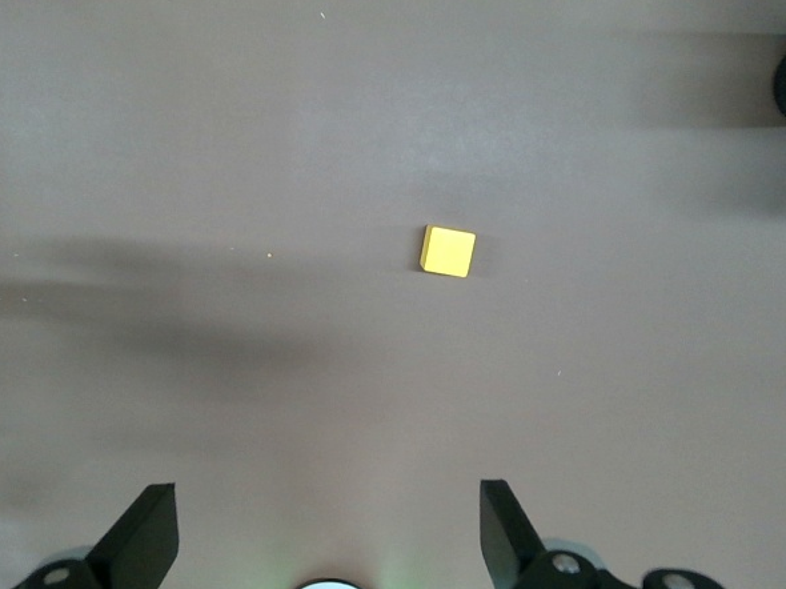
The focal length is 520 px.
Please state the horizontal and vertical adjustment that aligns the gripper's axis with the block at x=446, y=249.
10.9 cm right and 7.1 cm up.
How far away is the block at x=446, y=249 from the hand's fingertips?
44.4 cm.
